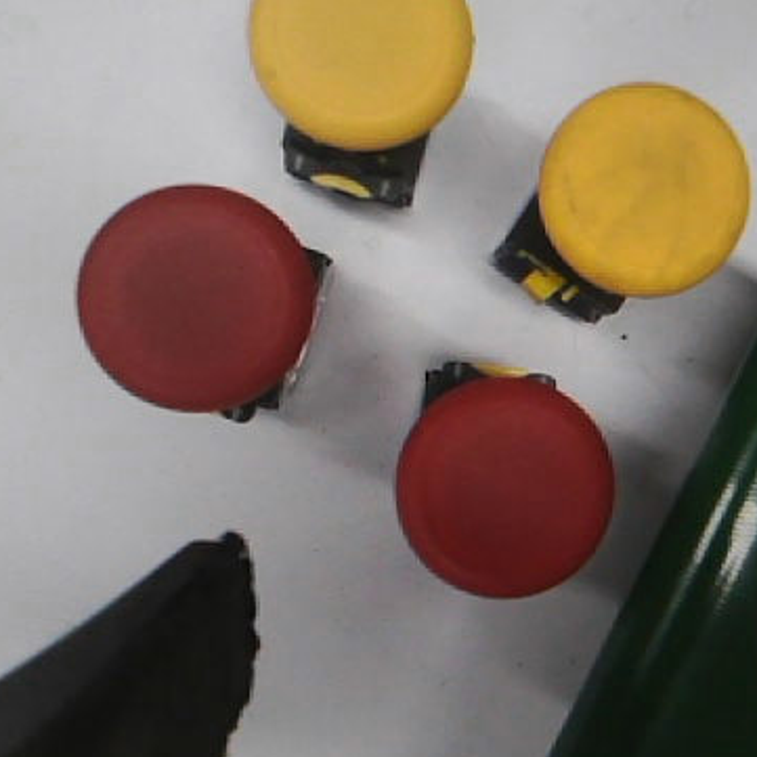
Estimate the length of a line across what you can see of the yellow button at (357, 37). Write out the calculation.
True size ≈ 3.8 cm
Opposite edges: (250, 37), (472, 37)
Size in the image = 472 − 250 = 222 px
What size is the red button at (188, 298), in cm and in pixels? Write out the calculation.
True size ≈ 3.8 cm
Opposite edges: (78, 298), (315, 298)
Size in the image = 315 − 78 = 237 px
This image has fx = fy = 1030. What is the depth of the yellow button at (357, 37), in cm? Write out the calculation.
Distance from the camera = focal length × true size / size in the image = 1030 × 3.8 / 222 = 17.6 cm
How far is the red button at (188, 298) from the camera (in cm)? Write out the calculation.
Distance from the camera = focal length × true size / size in the image = 1030 × 3.8 / 237 = 16.5 cm
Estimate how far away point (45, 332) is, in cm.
24.0
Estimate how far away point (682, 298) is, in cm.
25.8
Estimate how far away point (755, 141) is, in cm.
26.0
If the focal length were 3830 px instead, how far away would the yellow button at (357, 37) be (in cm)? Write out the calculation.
Distance from the camera = focal length × true size / size in the image = 3830 × 3.8 / 222 = 65.6 cm
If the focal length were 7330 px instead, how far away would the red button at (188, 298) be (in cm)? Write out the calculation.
Distance from the camera = focal length × true size / size in the image = 7330 × 3.8 / 237 = 117.5 cm
